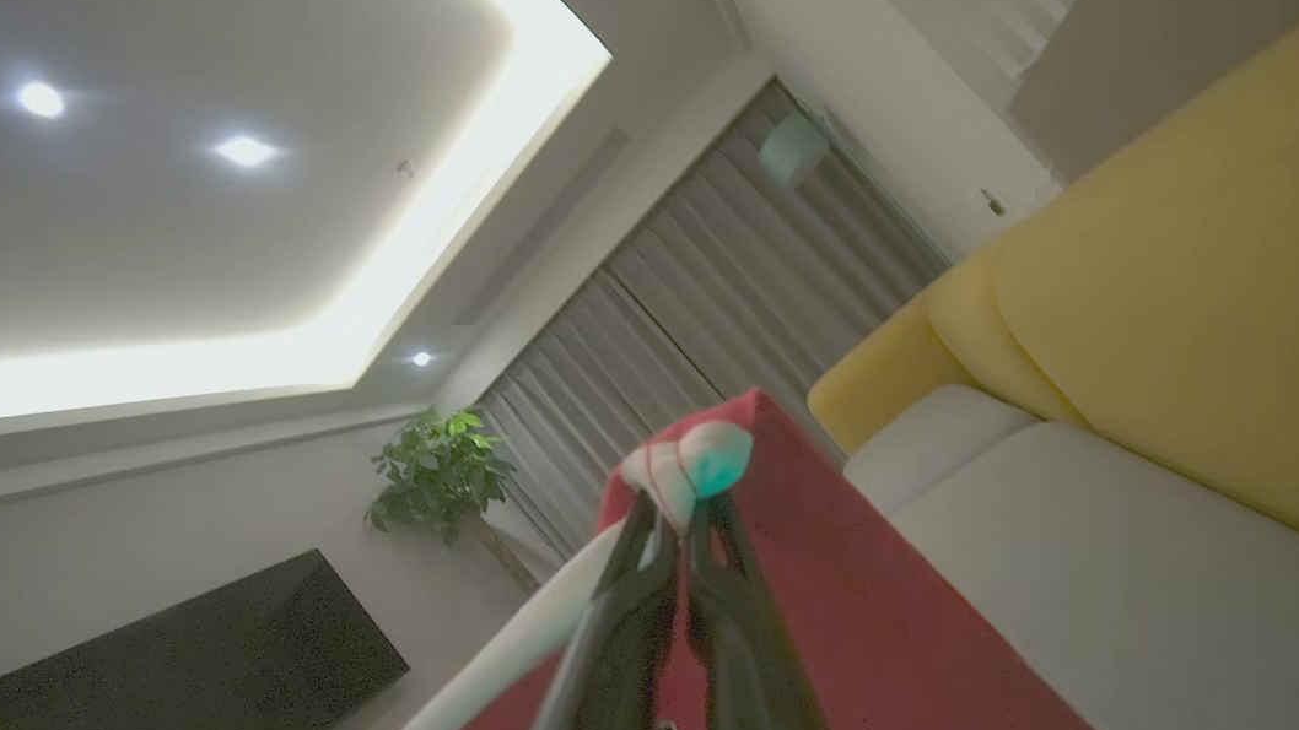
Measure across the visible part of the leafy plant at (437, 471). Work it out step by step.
Real span: about 67.1 cm
Edge pixels: (372, 462), (501, 481)
Span in the image = sqrt((501 - 372)^2 + (481 - 462)^2) = 130 px
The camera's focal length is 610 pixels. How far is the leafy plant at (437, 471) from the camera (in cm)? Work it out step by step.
Distance = focal length * real span / span in the image = 610 * 67.1 / 130 = 314.9 cm
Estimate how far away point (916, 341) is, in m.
2.296
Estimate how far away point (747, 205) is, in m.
3.194
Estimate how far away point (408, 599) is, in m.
2.868
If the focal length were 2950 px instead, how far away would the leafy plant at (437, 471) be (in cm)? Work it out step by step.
Distance = focal length * real span / span in the image = 2950 * 67.1 / 130 = 1522.7 cm
